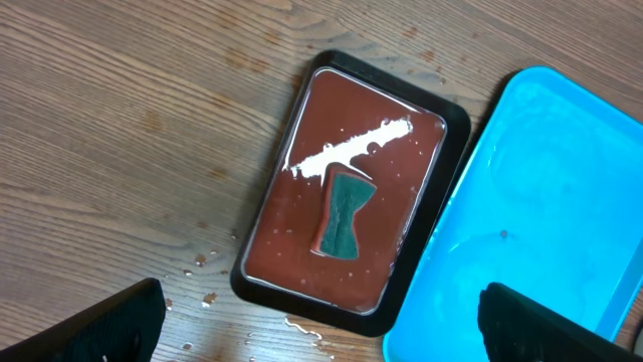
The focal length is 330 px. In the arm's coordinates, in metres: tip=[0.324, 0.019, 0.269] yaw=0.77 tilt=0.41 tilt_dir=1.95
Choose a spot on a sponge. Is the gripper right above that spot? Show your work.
Sponge: pixel (349, 190)
Going straight down, the gripper lands at: (281, 194)
Offset right in the image ≈ 0.071 m
Offset up in the image ≈ 0.007 m
Image right, in the arm's axes = (cos(yaw), sin(yaw)) = (cos(0.77), sin(0.77)) = (0.718, 0.696)
Image up, in the arm's axes = (-sin(yaw), cos(yaw)) = (-0.696, 0.718)
Move = offset right × image right + offset up × image up = 0.071 × (0.718, 0.696) + 0.007 × (-0.696, 0.718) = (0.046, 0.054) m
Target = tip + move = (0.324, 0.019) + (0.046, 0.054) = (0.370, 0.073) m
Distance to move = √(0.046² + 0.054²) = 0.071 m
Lined up (within 0.02 m)? 0.071 ≥ 0.02, so no
